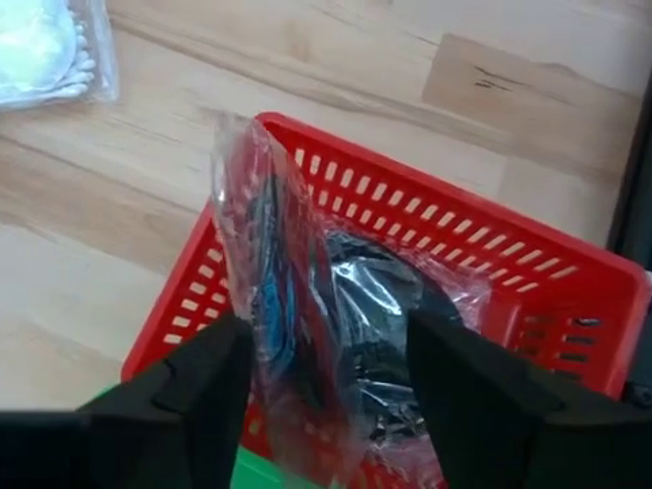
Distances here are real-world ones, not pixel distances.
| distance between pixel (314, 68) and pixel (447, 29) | 7.6cm |
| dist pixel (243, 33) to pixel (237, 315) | 19.2cm |
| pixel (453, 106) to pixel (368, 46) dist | 5.5cm |
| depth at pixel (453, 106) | 23.4cm |
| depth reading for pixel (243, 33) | 23.4cm |
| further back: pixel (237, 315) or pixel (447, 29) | pixel (447, 29) |
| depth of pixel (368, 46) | 23.8cm |
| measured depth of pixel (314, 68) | 23.3cm |
